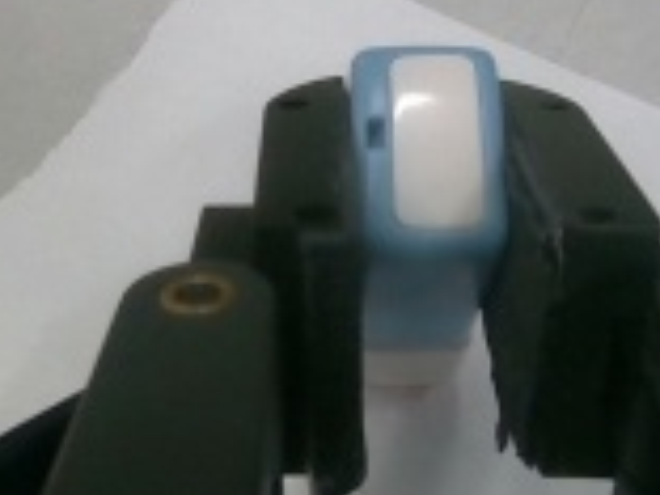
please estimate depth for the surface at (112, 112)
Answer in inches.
Somewhere near 6 inches.
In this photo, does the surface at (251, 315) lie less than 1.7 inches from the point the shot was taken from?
No.
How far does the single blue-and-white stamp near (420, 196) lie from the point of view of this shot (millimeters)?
Around 90 millimeters.
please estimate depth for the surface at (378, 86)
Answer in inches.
4 inches.
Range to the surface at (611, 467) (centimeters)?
Approximately 9 centimeters.
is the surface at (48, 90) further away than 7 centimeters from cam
Yes.
